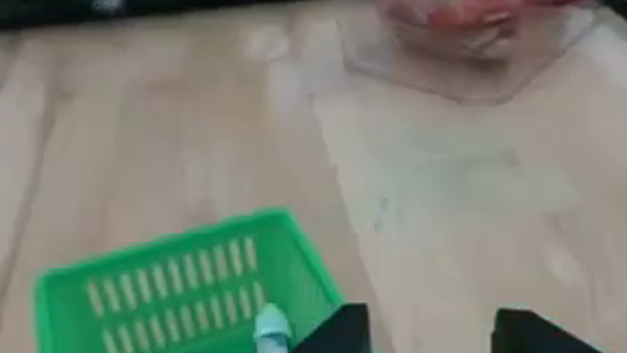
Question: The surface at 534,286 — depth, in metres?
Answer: Somewhere near 0.351 m.

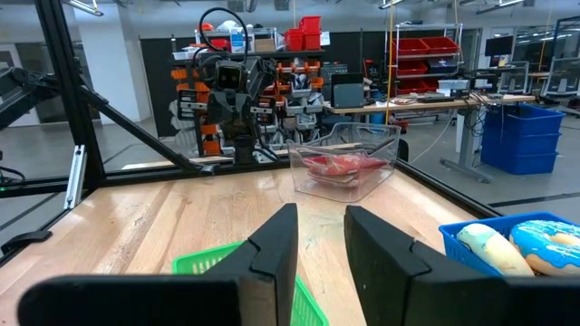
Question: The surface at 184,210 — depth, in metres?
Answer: Somewhere near 0.551 m.

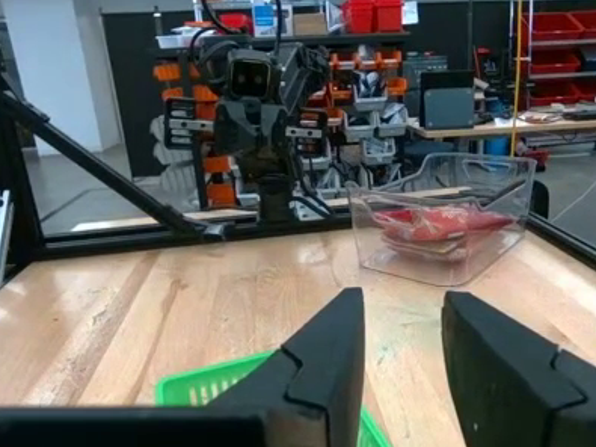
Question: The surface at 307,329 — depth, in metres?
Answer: Somewhere near 0.081 m.

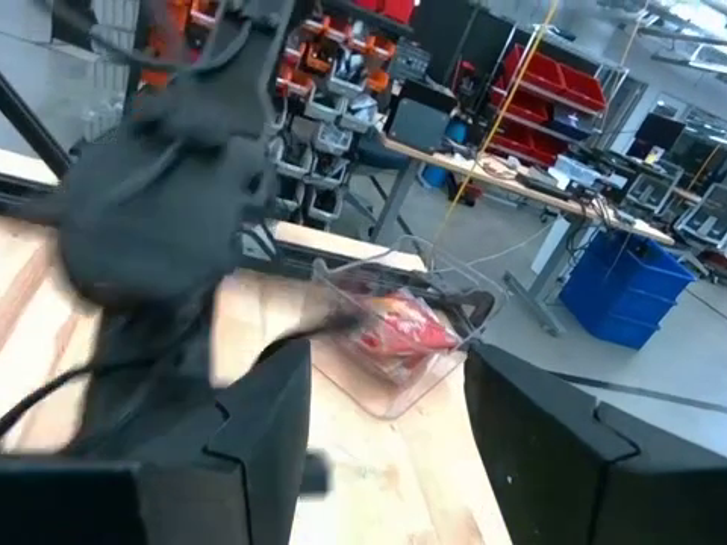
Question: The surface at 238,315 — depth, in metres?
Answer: Somewhere near 0.579 m.

